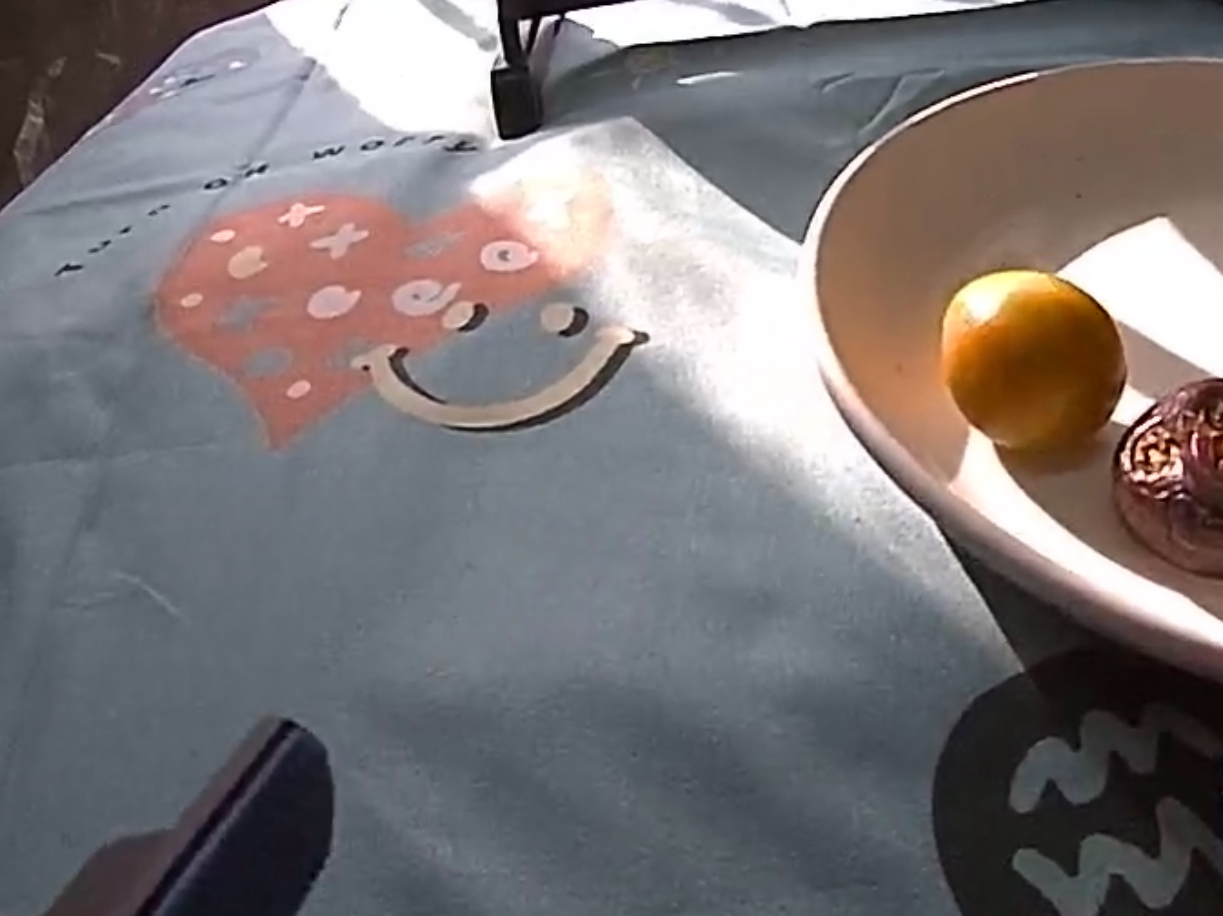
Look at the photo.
Query: The yellow-green fruit at [1033, 364] should sit in the middle of the final image. Trimming is not allowed, only adding canvas: which side, right or left?
A) right
B) left
Result: A
Query: Want the yellow-green fruit at [1033, 364] farther from the image centre? Push it from which side, left or right?
A) right
B) left
Result: B
